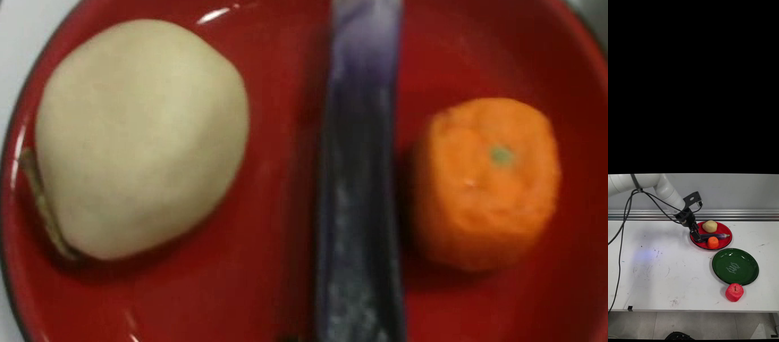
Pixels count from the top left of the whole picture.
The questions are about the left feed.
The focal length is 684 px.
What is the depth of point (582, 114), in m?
0.270
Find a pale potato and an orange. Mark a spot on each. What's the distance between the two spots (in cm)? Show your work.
Pale potato: pixel (141, 136), depth ≈ 24.3 cm
Orange: pixel (489, 182), depth ≈ 24.2 cm
Gap across the image ≈ 12.4 cm
Depth gap = 24.3 - 24.2 = 0.1 cm
Total distance = √(gap across the image² + depth gap²) = √(12.4² + 0.1²) = 12.4 cm
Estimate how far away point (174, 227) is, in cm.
26.4
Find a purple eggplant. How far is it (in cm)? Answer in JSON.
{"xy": [360, 233], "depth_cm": 25.0}
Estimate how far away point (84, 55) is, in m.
0.257
